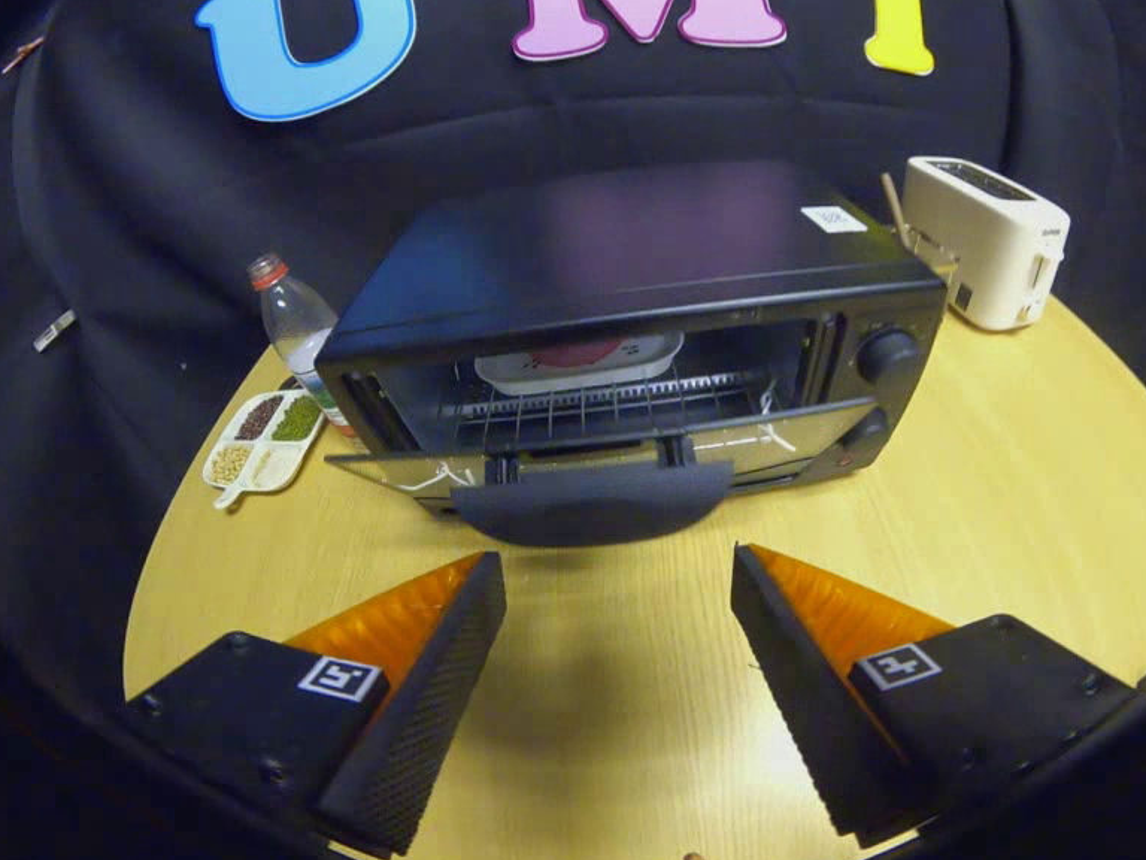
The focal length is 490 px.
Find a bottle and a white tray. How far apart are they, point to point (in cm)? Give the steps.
Bottle: pixel (296, 314), depth ≈ 34.7 cm
White tray: pixel (640, 359), depth ≈ 34.2 cm
Offset in the image plane ≈ 29.0 cm
Depth offset = 34.7 - 34.2 = 0.5 cm
Straight-line distance = √(offset in the image plane² + depth offset²) = √(29.0² + 0.5²) = 29.0 cm
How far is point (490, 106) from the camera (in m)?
0.565
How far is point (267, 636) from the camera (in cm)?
23.5
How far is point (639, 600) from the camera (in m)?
0.267
